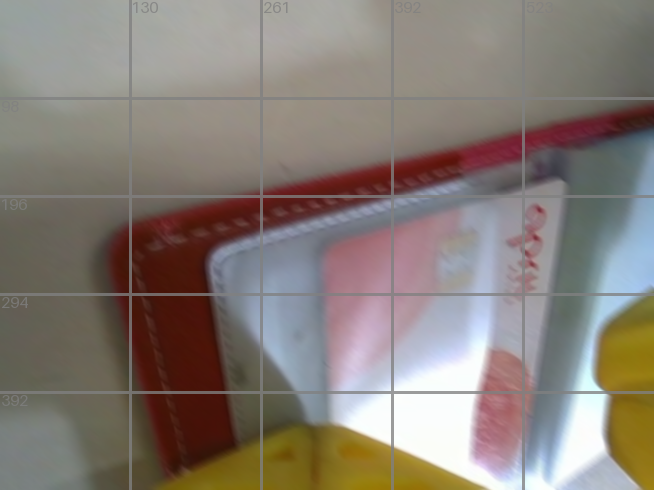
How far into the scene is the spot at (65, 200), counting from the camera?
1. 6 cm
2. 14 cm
1
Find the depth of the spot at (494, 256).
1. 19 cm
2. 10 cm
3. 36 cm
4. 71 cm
2
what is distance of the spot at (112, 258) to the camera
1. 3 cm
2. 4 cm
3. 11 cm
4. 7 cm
4
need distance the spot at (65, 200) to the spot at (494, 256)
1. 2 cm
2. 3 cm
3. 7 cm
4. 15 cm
3
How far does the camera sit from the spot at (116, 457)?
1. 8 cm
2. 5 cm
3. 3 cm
1
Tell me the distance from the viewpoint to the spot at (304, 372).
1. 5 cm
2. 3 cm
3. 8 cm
3
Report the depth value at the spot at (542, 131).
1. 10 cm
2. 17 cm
1
